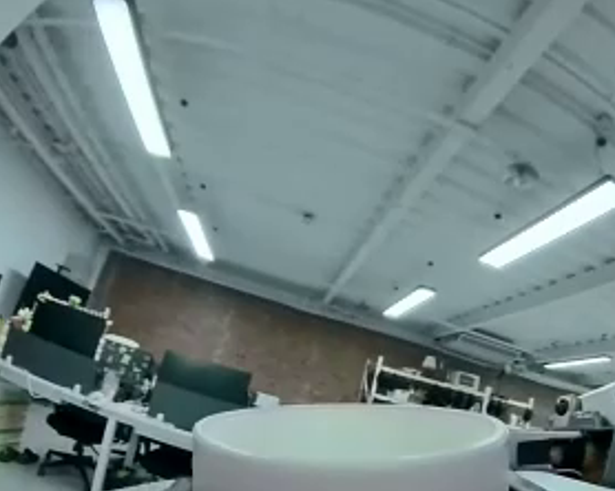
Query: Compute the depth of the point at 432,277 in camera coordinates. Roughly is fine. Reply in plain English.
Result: From where the picture was taken, the point at 432,277 is about 13 feet away.
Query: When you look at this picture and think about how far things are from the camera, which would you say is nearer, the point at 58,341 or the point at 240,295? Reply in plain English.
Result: Comparing how far the point at 58,341 and the point at 240,295 are from the camera, the nearer is the point at 58,341.
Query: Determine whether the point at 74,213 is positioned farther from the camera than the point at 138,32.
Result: Yes
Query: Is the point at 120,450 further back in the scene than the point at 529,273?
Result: No
